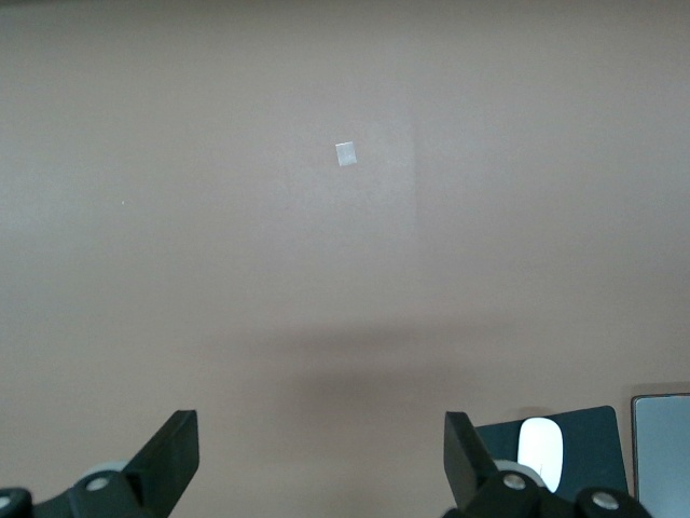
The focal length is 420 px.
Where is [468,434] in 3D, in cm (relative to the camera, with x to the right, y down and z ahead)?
(3.7, 5.3, 13.0)

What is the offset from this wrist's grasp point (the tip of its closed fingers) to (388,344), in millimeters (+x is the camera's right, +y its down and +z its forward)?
(67, 52, 425)

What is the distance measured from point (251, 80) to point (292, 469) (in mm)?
560

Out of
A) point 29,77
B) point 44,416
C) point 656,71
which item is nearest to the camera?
point 656,71

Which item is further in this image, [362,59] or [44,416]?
[44,416]

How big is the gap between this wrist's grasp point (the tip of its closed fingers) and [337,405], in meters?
0.459

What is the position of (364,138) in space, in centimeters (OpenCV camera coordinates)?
(2.3, -17.0, 56.8)

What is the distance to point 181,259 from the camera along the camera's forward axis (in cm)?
59.8

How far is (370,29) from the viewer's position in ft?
1.820

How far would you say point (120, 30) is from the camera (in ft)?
1.892

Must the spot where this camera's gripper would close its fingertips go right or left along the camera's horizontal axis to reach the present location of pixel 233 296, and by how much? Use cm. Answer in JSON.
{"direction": "left", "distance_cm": 15.4}

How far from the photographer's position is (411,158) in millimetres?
566

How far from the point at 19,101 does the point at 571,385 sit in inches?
34.61

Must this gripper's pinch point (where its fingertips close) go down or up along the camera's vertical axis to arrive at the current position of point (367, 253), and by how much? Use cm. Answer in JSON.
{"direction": "up", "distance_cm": 7.7}

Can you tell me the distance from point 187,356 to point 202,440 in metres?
0.129

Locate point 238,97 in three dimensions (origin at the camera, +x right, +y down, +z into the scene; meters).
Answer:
(-0.151, -0.229, 0.574)

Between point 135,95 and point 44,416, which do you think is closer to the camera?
point 135,95

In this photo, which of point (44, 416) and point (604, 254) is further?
point (44, 416)

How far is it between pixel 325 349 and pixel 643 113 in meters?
0.528

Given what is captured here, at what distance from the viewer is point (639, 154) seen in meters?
0.546

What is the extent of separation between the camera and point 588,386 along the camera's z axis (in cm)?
57.6

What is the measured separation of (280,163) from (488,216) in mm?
294

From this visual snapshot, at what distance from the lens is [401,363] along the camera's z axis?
590 millimetres

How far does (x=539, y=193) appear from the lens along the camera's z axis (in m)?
0.559

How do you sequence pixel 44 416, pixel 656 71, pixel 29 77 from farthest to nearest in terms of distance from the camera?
pixel 44 416
pixel 29 77
pixel 656 71

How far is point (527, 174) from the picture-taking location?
21.97 inches

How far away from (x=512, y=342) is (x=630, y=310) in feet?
0.535
